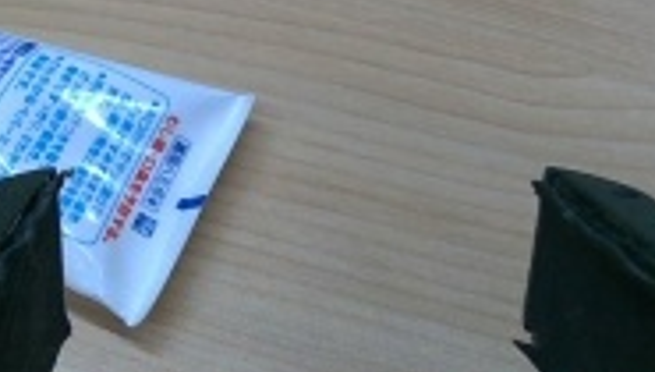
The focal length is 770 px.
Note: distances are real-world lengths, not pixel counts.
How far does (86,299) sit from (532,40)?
0.128 meters

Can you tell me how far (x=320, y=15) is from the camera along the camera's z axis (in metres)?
0.207

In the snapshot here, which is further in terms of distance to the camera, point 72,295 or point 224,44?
point 224,44

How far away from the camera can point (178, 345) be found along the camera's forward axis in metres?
0.152

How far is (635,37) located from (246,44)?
10.0cm

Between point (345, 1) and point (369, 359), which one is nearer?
point (369, 359)

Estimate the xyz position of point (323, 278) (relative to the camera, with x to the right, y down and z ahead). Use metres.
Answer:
(-0.001, 0.019, 0.162)

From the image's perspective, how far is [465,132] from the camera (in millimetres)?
186

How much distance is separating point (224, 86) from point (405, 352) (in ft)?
0.261

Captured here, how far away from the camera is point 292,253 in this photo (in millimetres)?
165

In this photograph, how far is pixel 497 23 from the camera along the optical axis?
0.682ft

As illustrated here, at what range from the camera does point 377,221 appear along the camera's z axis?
0.171 meters

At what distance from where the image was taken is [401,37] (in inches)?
8.01

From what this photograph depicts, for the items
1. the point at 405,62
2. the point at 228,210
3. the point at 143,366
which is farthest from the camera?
the point at 405,62

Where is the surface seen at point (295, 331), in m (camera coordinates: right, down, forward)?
(-0.007, 0.029, 0.155)

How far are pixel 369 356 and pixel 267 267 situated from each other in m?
0.028

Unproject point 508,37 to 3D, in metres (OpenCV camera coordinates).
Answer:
(0.046, -0.039, 0.205)

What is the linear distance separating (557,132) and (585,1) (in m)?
0.048

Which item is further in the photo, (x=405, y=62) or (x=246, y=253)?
(x=405, y=62)

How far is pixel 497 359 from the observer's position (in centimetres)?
15.4

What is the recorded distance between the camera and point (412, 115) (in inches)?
7.44

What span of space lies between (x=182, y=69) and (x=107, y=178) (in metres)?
0.048

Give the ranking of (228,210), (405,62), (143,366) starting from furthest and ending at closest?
(405,62), (228,210), (143,366)
